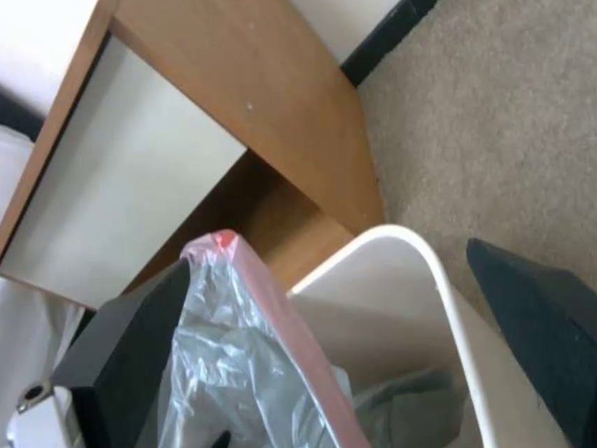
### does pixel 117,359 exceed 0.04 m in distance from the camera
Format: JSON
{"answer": true}

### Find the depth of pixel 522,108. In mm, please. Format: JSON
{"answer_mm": 483}

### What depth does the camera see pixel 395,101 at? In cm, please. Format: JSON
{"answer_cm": 65.6}

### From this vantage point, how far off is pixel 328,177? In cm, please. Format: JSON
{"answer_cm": 47.5}

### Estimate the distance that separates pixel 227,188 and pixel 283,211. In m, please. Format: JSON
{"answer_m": 0.236}

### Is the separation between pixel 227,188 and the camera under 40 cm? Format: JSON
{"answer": false}

